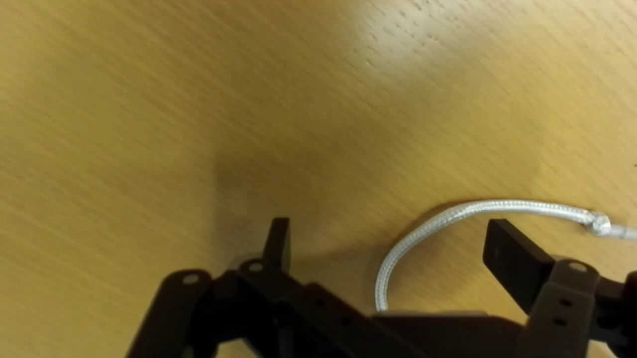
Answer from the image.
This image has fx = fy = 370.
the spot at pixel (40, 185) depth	17.5 cm
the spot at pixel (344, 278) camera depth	19.4 cm
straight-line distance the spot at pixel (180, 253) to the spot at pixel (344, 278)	8.6 cm
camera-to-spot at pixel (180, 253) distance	18.7 cm
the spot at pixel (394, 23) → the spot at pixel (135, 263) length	17.3 cm
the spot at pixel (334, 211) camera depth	18.4 cm
